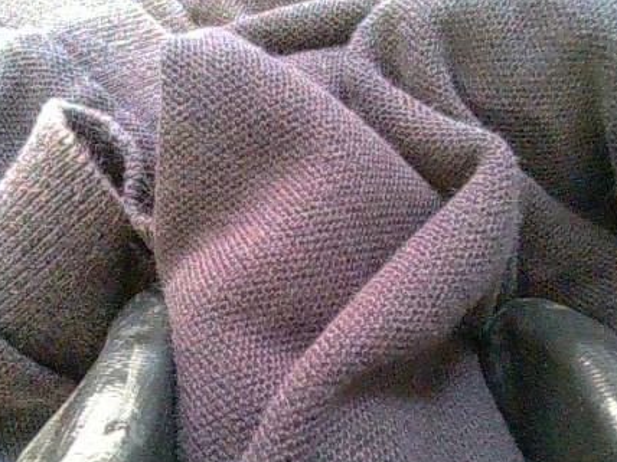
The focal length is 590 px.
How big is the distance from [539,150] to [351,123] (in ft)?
0.102

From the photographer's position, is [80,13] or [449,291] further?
[80,13]

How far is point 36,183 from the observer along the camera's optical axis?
8.0 cm

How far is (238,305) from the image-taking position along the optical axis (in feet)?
0.237

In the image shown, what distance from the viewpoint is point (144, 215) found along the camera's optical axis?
0.280 feet

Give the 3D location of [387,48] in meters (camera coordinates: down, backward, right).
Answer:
(-0.028, -0.093, 0.012)

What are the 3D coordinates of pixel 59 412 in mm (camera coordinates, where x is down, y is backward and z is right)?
(22, -68, -30)

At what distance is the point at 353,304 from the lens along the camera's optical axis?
7.2 centimetres

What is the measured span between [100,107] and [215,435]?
2.30 inches

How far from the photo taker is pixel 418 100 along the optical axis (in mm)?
93

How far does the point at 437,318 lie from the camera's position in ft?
0.233

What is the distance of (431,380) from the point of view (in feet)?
0.253

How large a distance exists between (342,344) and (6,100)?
0.073m

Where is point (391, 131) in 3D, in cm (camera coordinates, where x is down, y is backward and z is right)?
(-1.4, -8.8, 1.2)

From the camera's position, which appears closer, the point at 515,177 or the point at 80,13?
the point at 515,177

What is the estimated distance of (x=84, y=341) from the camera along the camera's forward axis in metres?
0.087

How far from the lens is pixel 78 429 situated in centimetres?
6.2

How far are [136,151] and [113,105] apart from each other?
0.014 m

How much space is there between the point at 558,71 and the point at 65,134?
0.234 feet
